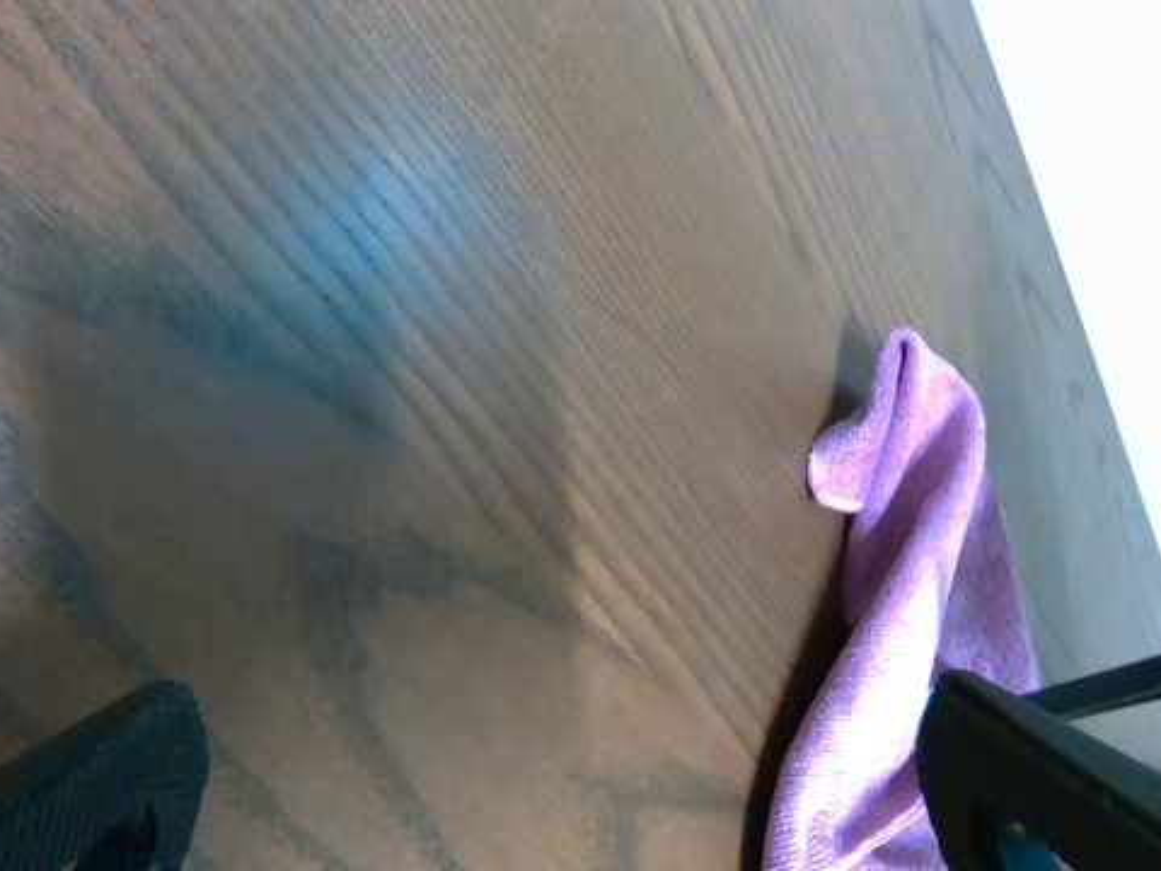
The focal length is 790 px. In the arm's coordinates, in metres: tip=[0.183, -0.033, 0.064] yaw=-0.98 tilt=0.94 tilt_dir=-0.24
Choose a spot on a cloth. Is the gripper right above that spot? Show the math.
Cloth: at (932, 591)
Spot straight below the gripper: (250, 644)
Gap right in the image ≈ 0.235 m
Gap up in the image ≈ 0.002 m
Image right, in the arm's axes = (cos(yaw), sin(yaw)) = (cos(-0.98), sin(-0.98)) = (0.557, -0.830)
Image up, in the arm's axes = (-sin(yaw), cos(yaw)) = (0.830, 0.557)
Move = gap right × image right + gap up × image up = 0.235 × (0.557, -0.830) + 0.002 × (0.830, 0.557) = (0.133, -0.194) m
New position = tip + move = (0.183, -0.033) + (0.133, -0.194) = (0.316, -0.227) m
Distance to move = √(0.133² + (-0.194)²) = 0.235 m
Lined up (within 0.02 m)? 0.235 ≥ 0.02, so no
